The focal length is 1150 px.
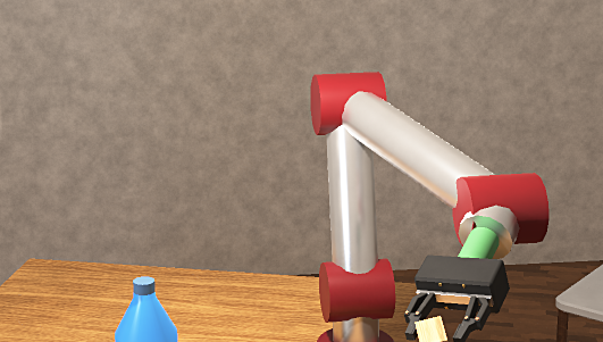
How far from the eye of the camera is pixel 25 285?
7.748ft

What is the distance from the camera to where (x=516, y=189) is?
5.551 feet

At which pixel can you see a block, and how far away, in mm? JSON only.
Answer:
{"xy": [433, 340], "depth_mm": 1498}

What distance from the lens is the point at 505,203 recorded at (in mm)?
1680

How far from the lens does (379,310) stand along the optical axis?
6.480ft

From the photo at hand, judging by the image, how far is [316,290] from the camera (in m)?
2.343

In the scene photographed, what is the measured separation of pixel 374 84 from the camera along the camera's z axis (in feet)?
6.440

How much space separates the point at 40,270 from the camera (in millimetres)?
2439

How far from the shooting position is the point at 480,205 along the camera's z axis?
1.674 metres
